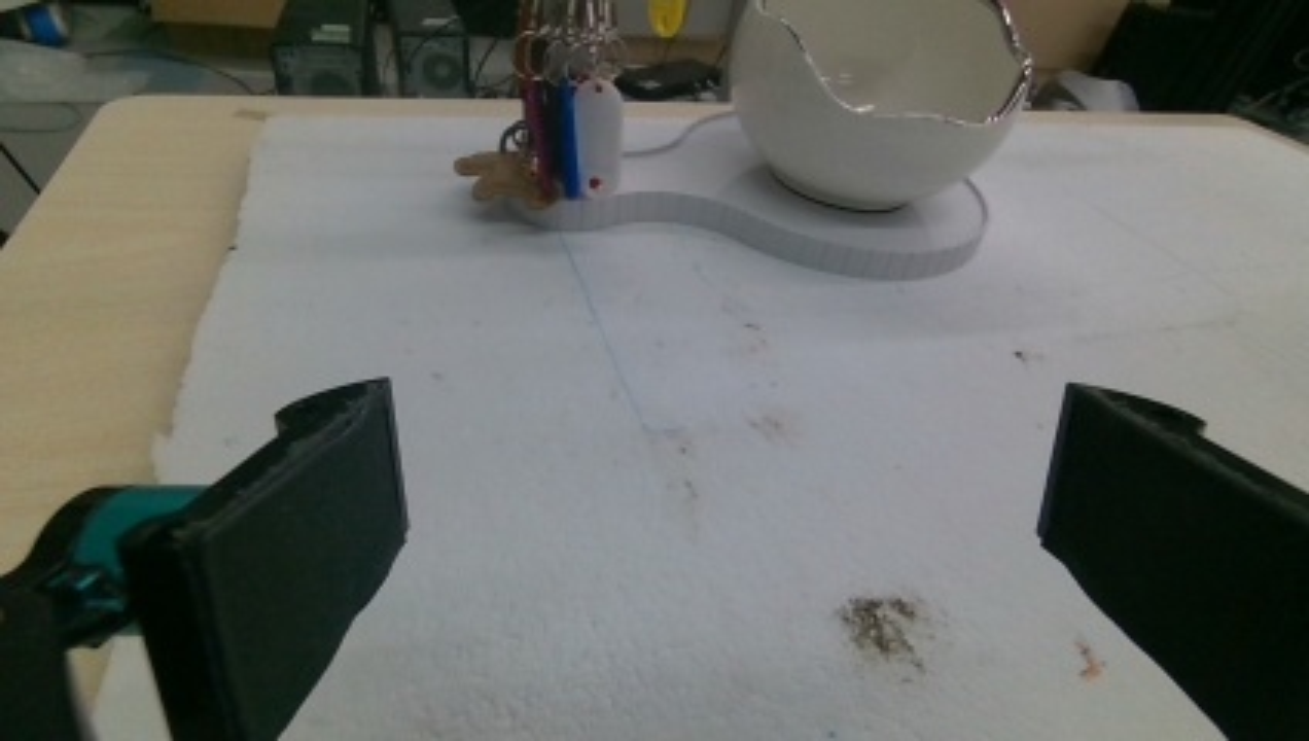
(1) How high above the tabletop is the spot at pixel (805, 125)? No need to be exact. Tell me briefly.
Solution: The spot at pixel (805, 125) is 6 cm above the tabletop.
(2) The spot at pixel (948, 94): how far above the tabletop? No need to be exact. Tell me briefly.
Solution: The spot at pixel (948, 94) is 6 cm above the tabletop.
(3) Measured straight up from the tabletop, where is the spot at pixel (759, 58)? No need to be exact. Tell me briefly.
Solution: The spot at pixel (759, 58) is 7 cm above the tabletop.
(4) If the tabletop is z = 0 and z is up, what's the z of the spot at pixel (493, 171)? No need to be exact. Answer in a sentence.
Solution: Relative to the tabletop, the height of the spot at pixel (493, 171) is 2 cm.
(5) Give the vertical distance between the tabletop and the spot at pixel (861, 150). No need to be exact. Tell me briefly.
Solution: The spot at pixel (861, 150) is 5 cm above the tabletop.
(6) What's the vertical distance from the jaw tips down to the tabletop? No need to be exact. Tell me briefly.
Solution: The tool tip's height over the tabletop is 8 cm.
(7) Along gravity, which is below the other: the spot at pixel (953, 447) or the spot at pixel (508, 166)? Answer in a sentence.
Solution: Of the spot at pixel (953, 447) and the spot at pixel (508, 166), the spot at pixel (953, 447) is lower.
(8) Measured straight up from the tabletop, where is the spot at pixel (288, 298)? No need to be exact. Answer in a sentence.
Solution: Relative to the tabletop, the height of the spot at pixel (288, 298) is 0 cm.
